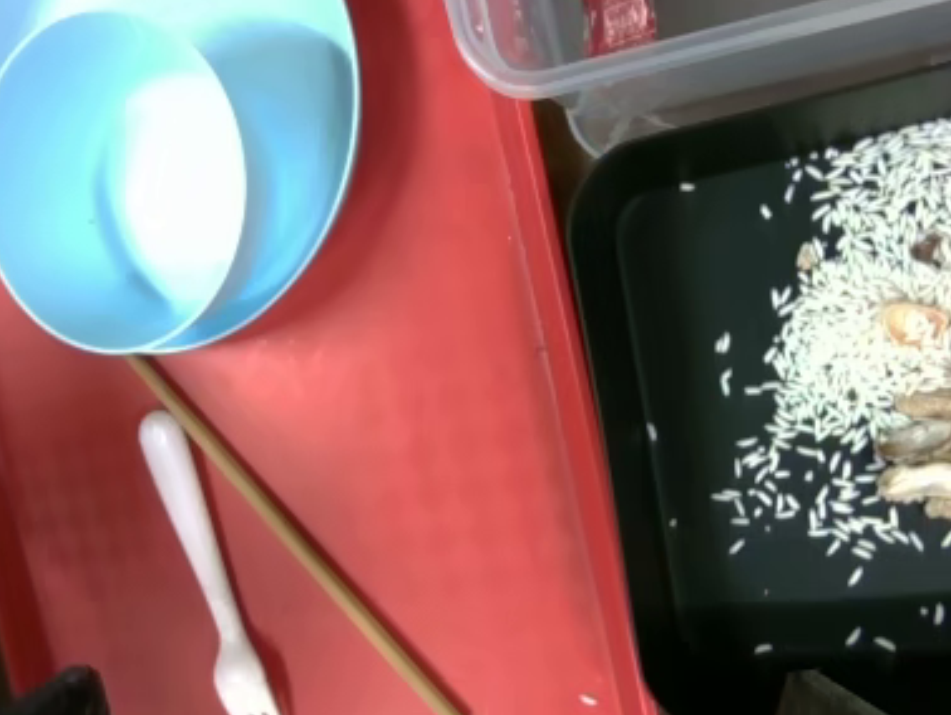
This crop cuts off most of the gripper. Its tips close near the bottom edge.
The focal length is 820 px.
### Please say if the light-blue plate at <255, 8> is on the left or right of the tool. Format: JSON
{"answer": "left"}

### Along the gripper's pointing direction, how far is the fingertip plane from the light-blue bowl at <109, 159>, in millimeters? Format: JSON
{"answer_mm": 279}

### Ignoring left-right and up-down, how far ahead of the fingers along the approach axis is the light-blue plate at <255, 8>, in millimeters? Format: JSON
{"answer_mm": 267}

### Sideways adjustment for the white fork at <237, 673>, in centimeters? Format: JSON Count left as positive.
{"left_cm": 8.8}

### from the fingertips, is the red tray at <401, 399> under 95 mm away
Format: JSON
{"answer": false}

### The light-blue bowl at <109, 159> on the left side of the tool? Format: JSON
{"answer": true}

